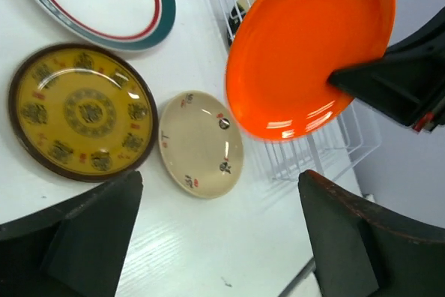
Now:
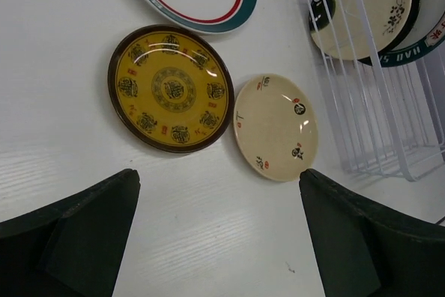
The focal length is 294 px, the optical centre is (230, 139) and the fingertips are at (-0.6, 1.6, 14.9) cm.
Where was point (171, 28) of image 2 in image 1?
[83, 46]
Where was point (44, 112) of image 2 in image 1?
out of view
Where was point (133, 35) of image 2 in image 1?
[38, 54]
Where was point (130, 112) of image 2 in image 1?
[39, 142]
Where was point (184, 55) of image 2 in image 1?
[100, 75]
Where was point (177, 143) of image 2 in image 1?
[99, 171]
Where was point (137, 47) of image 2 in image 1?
[43, 68]
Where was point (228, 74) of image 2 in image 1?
[151, 93]
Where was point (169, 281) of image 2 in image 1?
out of view
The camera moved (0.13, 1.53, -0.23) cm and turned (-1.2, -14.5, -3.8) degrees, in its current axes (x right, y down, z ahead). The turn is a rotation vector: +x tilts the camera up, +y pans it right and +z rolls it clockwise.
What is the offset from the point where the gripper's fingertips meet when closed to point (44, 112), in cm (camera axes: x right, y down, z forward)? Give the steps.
In image 1: out of view, so can't triangulate
Estimated depth ≈ 27.0 cm
Right of the camera ≈ -17.3 cm
Down from the camera ≈ -2.5 cm
Offset = (right, down, depth) − fingertips = (-17.3, -2.5, 27.0) − (-0.6, 1.6, 14.9) = (-16.7, -4.1, 12.1) cm
Between the fingers? no
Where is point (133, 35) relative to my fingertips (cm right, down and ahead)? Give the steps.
In image 1: (38, 54)
Lens distortion: small
Corrected for the turn = (38, 54) rotated by (1.2, 14.5, 3.8) degrees = (135, 49)
Disparity in y = 49 − 35 = 14 px
Pixels from centre = 49 − 139 = -90 px
Depth = (focal length × move down − pixels from centre × move ahead) / disparity = (294 × 1.53 − (-90) × (-0.23)) / 14 = (449.82 − 20.7) / 14 = 429.12 / 14 = 30.7 cm
Right of the camera = (x − centre x) × depth / focal length = (133 − 230) × 30.7 / 294 = -10.1 cm
Down from the camera = (y − centre y) × depth / focal length = (35 − 139) × 30.7 / 294 = -10.9 cm
Offset = (right, down, depth) − fingertips = (-10.1, -10.9, 30.7) − (-0.6, 1.6, 14.9) = (-9.5, -12.5, 15.8) cm
Between the fingers? no
